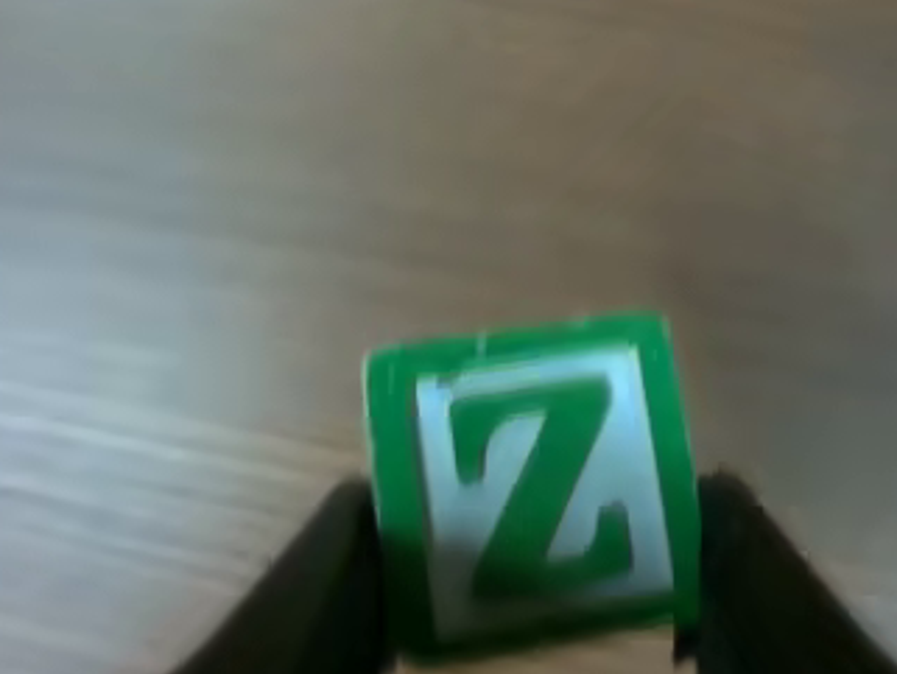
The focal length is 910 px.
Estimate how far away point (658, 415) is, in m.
0.092
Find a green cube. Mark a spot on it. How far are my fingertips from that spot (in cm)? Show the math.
Where the fingertips would meet: pixel (530, 528), depth: about 9.5 cm
Green cube: pixel (523, 418), depth: about 9.1 cm
Forward = object depth - fingertip depth = 9.1 - 9.5 = -0.4 cm
Right of the fingertips: about -0.1 cm
Down from the fingertips: about -1.3 cm
Total distance = sqrt(forward^2 + right^2 + down^2) = sqrt((-0.4)^2 + (-0.1)^2 + (-1.3)^2) = 1.4 cm
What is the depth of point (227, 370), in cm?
21.6
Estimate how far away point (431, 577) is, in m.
0.087
